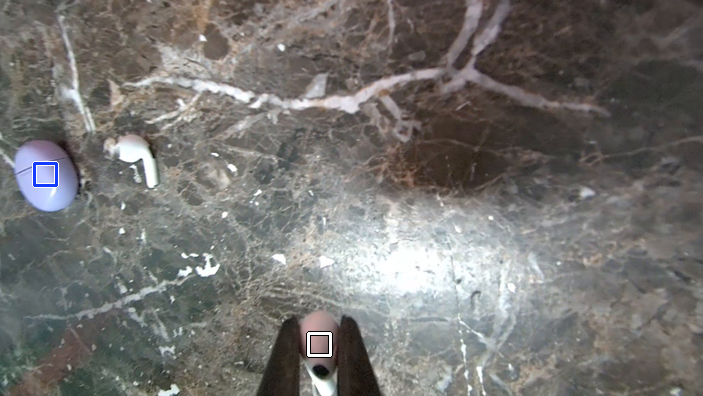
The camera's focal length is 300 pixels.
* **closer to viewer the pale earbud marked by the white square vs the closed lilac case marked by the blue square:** The pale earbud
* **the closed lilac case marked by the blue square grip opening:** 4.4 cm
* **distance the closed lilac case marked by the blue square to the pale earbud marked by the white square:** 23.0 cm
